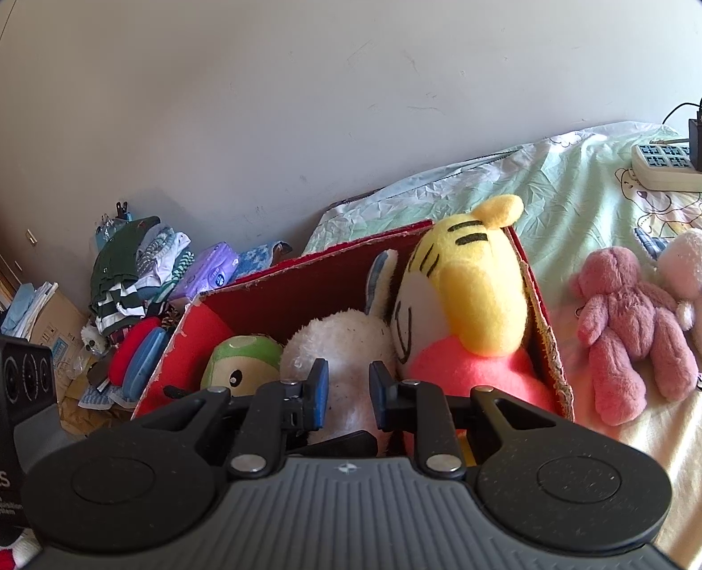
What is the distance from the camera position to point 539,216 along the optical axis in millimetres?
380

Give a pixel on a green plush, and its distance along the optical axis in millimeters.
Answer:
[242, 356], 248 millimeters

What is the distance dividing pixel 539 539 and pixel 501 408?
1.92 inches

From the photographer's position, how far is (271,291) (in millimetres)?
297

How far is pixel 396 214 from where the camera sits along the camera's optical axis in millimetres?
535

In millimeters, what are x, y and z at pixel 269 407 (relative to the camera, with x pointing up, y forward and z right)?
(-31, 78, -20)

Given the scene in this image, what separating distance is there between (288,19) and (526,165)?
489 millimetres

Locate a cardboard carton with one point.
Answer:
[54, 322]

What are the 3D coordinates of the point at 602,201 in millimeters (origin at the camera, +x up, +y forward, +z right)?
(109, 334, 329)

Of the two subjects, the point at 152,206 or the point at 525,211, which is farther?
the point at 152,206

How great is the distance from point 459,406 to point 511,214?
0.388 ft

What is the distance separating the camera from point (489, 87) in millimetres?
476

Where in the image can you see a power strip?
[666, 165]

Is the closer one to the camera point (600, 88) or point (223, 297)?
point (223, 297)

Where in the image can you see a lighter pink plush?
(688, 272)

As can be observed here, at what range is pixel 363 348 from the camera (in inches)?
7.07

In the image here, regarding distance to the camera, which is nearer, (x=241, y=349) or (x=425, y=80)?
(x=241, y=349)

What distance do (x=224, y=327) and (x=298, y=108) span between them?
0.45 metres

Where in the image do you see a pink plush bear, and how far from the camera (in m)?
[626, 334], 0.185 m

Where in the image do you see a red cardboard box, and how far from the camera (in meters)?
[304,280], 0.283 meters

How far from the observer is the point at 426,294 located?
0.544 feet

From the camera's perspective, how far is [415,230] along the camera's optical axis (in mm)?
240

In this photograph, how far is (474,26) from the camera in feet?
1.33
